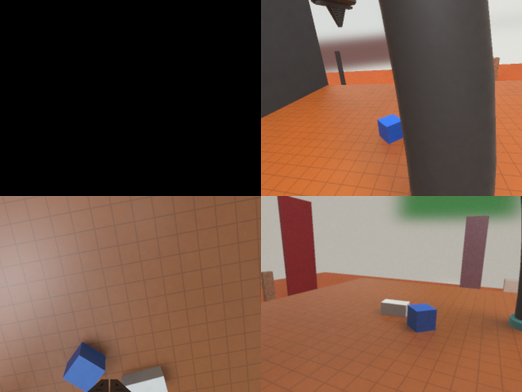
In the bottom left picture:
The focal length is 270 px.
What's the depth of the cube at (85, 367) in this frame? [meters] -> 0.409 meters
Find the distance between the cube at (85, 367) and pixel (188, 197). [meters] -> 0.295 meters
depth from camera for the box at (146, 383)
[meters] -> 0.439 meters
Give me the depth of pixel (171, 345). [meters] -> 0.462 meters
